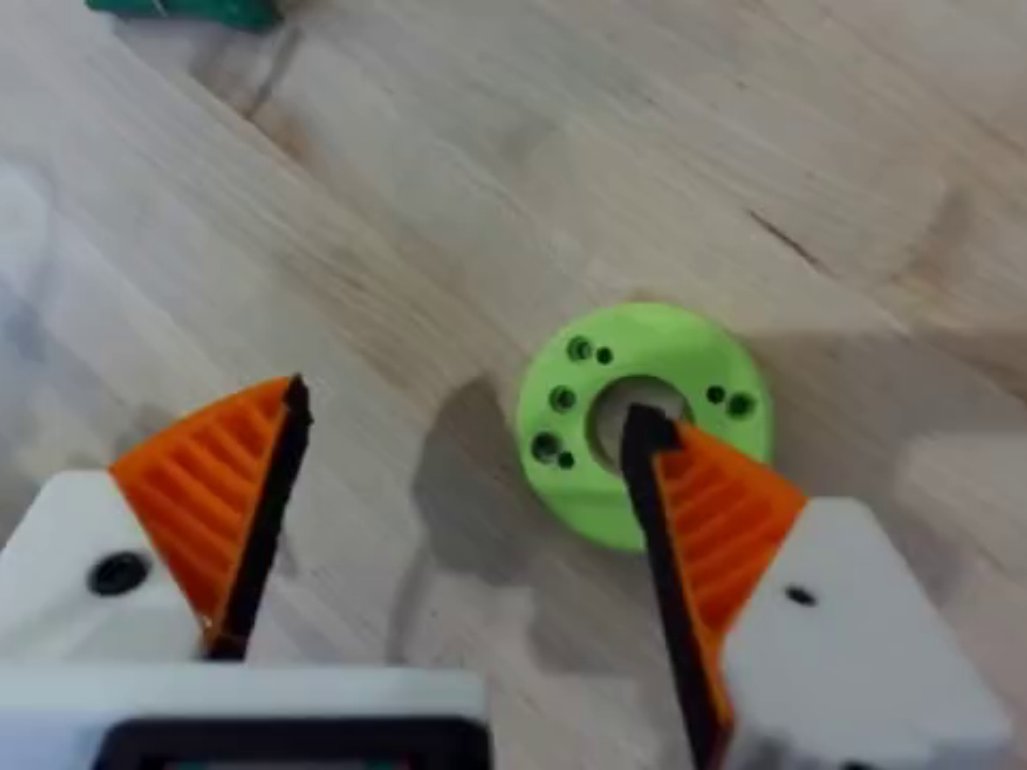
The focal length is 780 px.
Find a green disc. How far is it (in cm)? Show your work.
Pixel: (615, 364)
Opposite edges: (533, 486), (739, 344)
Size in pixels = sqrt((739 - 533)^2 + (486 - 344)^2) = 250 px
Real size ≈ 8.7 cm
Distance from the camera = focal length * real size / size in pixels = 780 * 8.7 / 250 = 27.1 cm
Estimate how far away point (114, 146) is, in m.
0.36
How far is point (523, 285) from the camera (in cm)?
30.6
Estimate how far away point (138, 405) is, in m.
0.36
